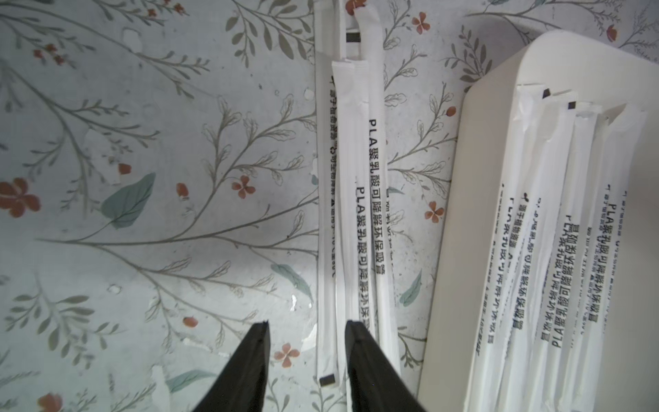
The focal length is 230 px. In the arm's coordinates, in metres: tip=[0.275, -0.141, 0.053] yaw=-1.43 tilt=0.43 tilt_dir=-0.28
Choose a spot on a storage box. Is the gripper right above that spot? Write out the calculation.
Storage box: at (566, 60)
Where the gripper would land: (299, 287)
Offset right in the image ≈ 0.152 m
Offset up in the image ≈ 0.124 m
Image right, in the arm's axes = (cos(yaw), sin(yaw)) = (cos(-1.43), sin(-1.43)) = (0.140, -0.990)
Image up, in the arm's axes = (-sin(yaw), cos(yaw)) = (0.990, 0.140)
Move = offset right × image right + offset up × image up = 0.152 × (0.140, -0.990) + 0.124 × (0.990, 0.140) = (0.144, -0.133) m
Target = tip + move = (0.275, -0.141) + (0.144, -0.133) = (0.419, -0.274) m
Length of the move = √(0.144² + (-0.133)²) = 0.196 m
Lined up (within 0.02 m)? 0.196 ≥ 0.02, so no
